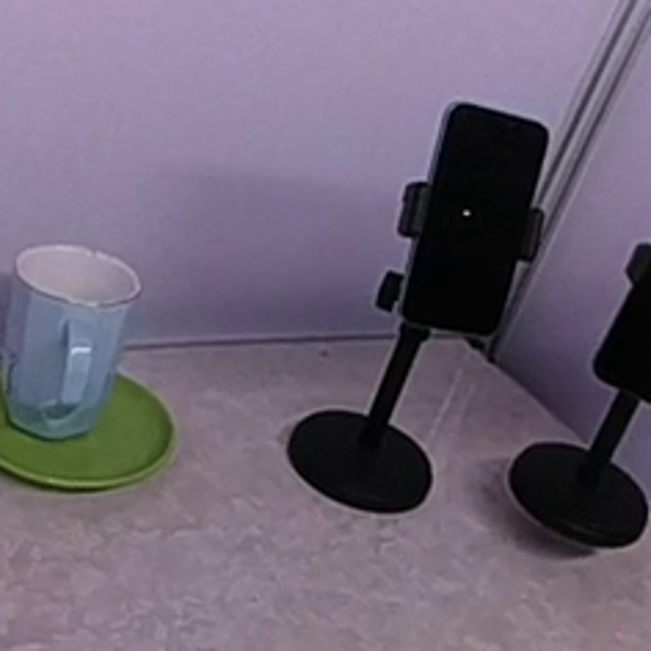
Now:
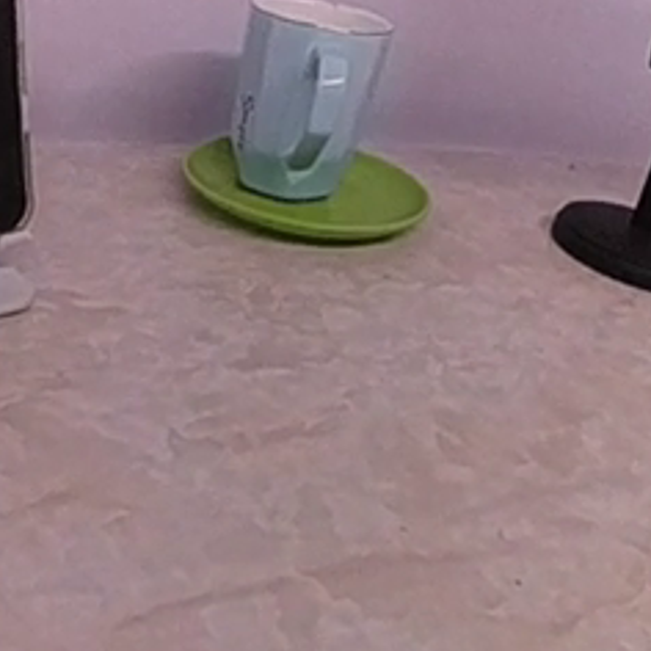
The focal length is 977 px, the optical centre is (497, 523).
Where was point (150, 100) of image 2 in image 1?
out of view
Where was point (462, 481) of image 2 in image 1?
out of view
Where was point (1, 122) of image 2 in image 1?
out of view
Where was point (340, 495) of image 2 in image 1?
out of view
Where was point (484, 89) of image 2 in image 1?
[244, 283]
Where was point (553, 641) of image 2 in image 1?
out of view
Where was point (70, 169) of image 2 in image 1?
out of view
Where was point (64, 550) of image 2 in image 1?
out of view
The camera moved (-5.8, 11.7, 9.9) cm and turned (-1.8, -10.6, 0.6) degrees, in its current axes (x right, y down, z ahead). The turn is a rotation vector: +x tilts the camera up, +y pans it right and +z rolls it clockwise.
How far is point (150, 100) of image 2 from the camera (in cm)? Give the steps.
Same point in image 1: out of view, so can't triangulate
Depth by eye ~ 58.7 cm
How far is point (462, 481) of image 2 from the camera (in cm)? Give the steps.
Same point in image 1: out of view, so can't triangulate
Depth by eye ~ 38.4 cm
